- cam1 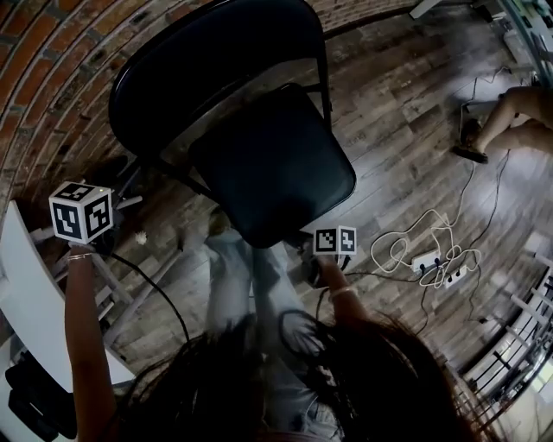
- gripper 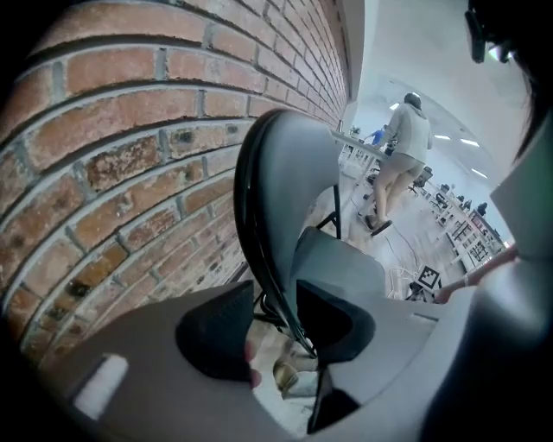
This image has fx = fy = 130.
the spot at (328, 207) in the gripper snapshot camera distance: 1467 mm.
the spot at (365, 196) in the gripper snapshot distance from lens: 1897 mm.
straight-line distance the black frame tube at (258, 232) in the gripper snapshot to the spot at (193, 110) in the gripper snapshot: 216 mm.
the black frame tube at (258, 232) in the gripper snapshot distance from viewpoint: 105 mm.
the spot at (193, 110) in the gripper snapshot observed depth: 145 mm.
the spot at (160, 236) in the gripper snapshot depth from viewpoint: 193 mm.
